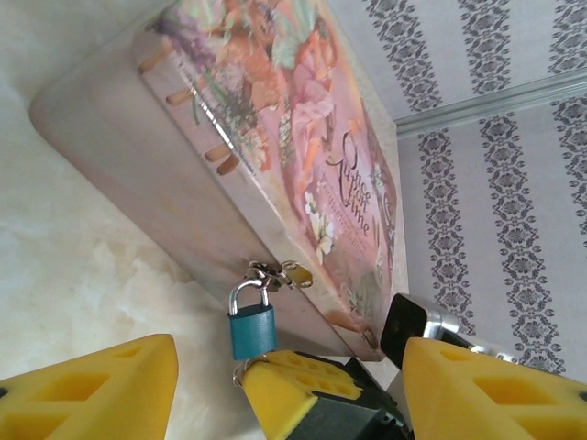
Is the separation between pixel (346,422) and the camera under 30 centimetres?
Yes
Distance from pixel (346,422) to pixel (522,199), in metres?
Approximately 0.712 metres
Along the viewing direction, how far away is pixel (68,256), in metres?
Approximately 0.158 metres
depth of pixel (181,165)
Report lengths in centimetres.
Approximately 14.6 centimetres
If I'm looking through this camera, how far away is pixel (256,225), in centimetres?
Approximately 16.2 centimetres
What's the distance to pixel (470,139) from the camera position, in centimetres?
Approximately 80.4 centimetres
